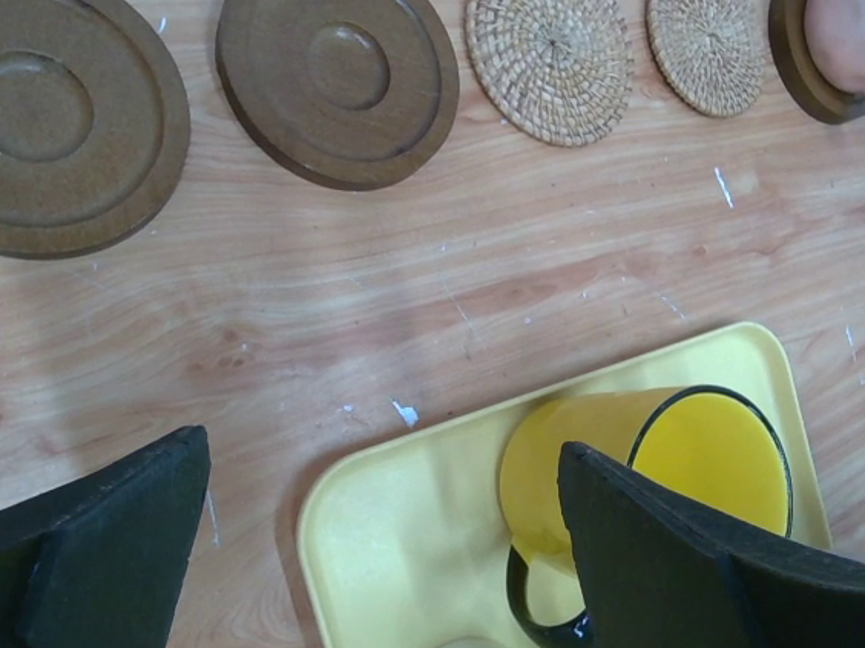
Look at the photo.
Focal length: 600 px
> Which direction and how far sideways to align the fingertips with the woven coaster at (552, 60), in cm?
8.3 right
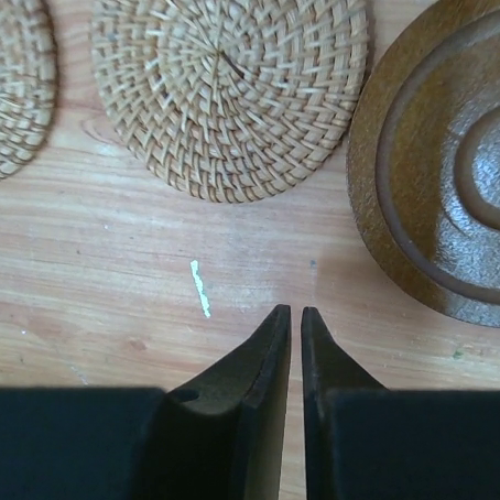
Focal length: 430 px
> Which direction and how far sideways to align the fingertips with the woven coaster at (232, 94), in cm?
2.1 left
